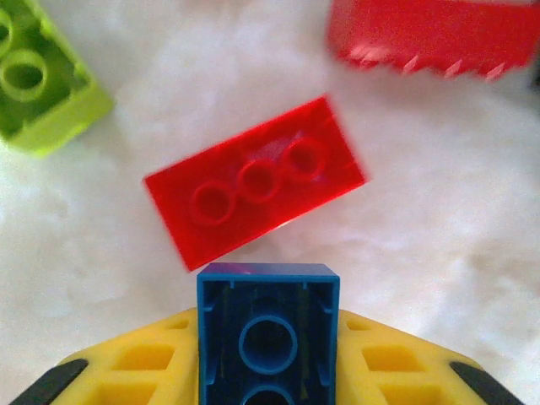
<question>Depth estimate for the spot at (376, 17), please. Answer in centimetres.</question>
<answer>About 10.0 centimetres.</answer>
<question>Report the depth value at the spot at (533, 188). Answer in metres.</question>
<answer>About 0.139 metres.</answer>
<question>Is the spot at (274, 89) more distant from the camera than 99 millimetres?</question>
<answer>Yes.</answer>
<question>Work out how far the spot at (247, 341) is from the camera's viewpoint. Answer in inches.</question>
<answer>About 3.1 inches.</answer>
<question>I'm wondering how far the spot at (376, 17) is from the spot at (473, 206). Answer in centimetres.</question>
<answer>About 8.5 centimetres.</answer>
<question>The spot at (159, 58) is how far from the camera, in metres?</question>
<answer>About 0.123 metres.</answer>
